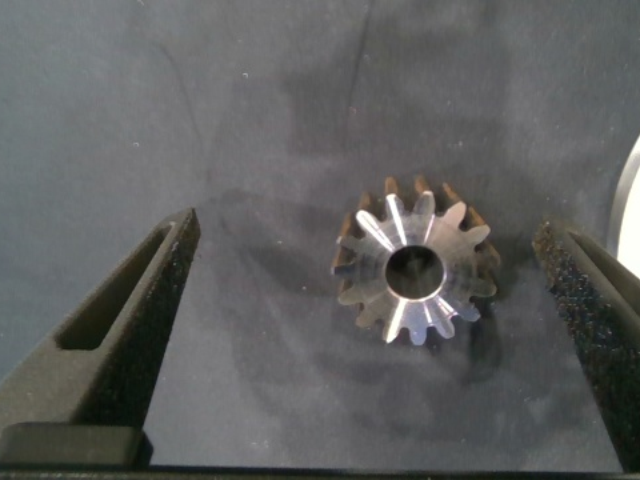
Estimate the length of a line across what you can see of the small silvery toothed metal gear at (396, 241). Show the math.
Real size ≈ 4.2 cm
Edges: (362, 197), (456, 319)
Apparent size = sqrt((456 - 362)^2 + (319 - 197)^2) = 154 px
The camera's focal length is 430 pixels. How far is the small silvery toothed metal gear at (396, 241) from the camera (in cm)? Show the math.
Depth = focal length * real size / apparent size = 430 * 4.2 / 154 = 11.7 cm
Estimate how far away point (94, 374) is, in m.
0.071
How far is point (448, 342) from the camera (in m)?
0.142
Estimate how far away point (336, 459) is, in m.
0.163
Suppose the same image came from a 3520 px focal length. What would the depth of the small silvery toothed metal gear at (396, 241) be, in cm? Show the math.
Depth = focal length * real size / apparent size = 3520 * 4.2 / 154 = 96.0 cm
